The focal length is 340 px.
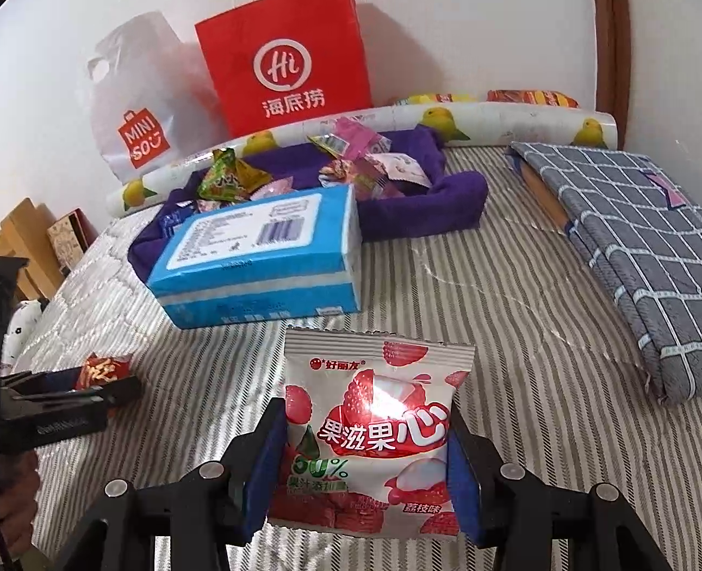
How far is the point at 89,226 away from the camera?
0.72 meters

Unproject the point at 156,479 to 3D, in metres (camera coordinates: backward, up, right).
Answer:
(-0.159, -0.118, -0.126)

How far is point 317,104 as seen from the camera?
44.7 centimetres

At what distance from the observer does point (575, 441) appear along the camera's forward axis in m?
0.14

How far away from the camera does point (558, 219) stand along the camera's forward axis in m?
0.27

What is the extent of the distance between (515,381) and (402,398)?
107 millimetres

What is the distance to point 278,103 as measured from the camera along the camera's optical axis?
44.8cm

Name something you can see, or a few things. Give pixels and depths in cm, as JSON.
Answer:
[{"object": "red paper bag", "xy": [288, 57], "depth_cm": 39.4}, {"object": "white plastic bag", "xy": [138, 109], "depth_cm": 40.3}, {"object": "blue tissue pack", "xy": [261, 253], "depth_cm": 20.7}, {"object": "pink-and-white strawberry gummy pouch", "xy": [372, 435], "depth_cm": 9.5}, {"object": "purple towel", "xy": [410, 207], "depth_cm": 26.7}]

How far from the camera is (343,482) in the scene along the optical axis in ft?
0.30

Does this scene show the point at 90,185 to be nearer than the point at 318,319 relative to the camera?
No

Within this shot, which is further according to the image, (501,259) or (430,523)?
(501,259)

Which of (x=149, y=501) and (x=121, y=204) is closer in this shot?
(x=149, y=501)

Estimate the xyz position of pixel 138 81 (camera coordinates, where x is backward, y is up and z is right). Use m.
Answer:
(-0.368, 0.325, -0.327)

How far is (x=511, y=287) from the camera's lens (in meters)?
0.23

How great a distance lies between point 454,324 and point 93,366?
0.28 m

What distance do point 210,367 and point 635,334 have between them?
294 mm

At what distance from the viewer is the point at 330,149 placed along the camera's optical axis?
0.35 metres

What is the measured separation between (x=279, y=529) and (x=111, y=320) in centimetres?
28.7
